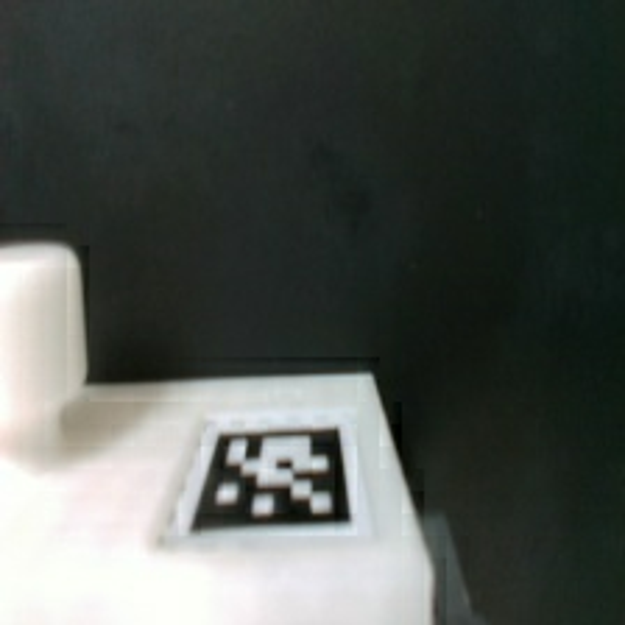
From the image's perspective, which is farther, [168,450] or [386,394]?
[386,394]

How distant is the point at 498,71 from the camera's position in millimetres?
84

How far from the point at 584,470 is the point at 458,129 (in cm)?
5.0

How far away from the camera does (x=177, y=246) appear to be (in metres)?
0.088

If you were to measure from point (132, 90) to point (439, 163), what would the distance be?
0.059 meters

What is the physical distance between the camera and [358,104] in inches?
3.32

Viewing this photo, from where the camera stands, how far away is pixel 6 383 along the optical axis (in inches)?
2.44

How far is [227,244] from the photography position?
0.088 meters

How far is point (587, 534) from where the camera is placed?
0.316 ft

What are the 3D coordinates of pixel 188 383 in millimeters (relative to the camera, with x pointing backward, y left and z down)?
(-91, 26, 9)

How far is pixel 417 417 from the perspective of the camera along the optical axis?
0.304ft

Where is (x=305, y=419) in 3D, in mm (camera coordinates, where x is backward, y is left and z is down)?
(-75, 2, 11)

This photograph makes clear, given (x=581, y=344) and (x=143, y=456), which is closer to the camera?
(x=143, y=456)

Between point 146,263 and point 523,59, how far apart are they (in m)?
0.076

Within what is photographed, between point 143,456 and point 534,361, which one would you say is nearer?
point 143,456

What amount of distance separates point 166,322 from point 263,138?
2.9 cm

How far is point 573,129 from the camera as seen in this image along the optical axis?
0.279ft

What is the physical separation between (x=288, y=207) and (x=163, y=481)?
38mm

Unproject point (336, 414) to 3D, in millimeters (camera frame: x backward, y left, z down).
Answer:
(-76, -3, 10)

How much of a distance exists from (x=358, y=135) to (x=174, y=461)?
0.047m

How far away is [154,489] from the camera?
6.2cm
